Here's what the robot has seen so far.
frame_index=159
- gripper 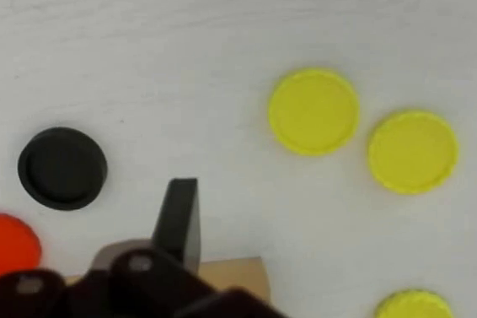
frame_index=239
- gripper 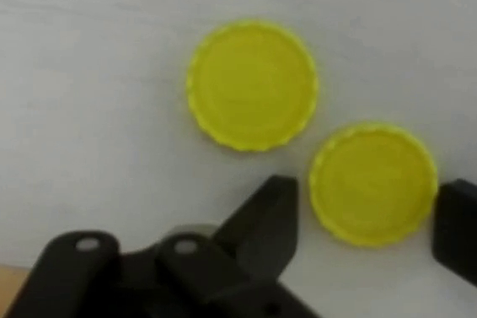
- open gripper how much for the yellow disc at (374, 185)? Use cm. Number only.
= 3.2
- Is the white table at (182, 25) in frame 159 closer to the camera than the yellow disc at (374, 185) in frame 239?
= No
